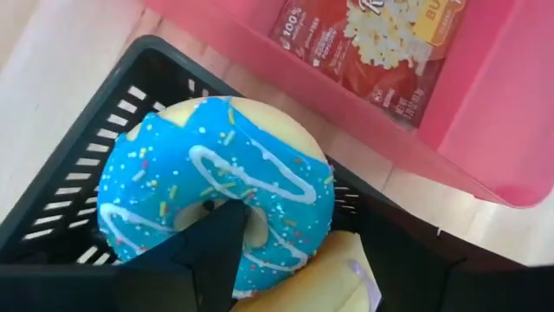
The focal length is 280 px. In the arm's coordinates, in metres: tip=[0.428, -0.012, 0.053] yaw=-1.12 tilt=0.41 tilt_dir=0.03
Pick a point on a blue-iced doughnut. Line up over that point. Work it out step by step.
Blue-iced doughnut: at (216, 195)
Where the gripper would land: (304, 208)
Offset right in the picture ≈ -0.033 m
Offset up in the picture ≈ 0.006 m
Picture right, in the arm's axes = (cos(yaw), sin(yaw)) = (cos(-1.12), sin(-1.12)) = (0.436, -0.900)
Picture up, in the arm's axes = (-sin(yaw), cos(yaw)) = (0.900, 0.436)
Move = offset right × picture right + offset up × picture up = -0.033 × (0.436, -0.900) + 0.006 × (0.900, 0.436) = (-0.009, 0.032) m
New position = tip + move = (0.428, -0.012) + (-0.009, 0.032) = (0.419, 0.020) m
Length of the move = √((-0.009)² + 0.032²) = 0.033 m
Lined up already (within 0.02 m)? 0.033 ≥ 0.02, so no
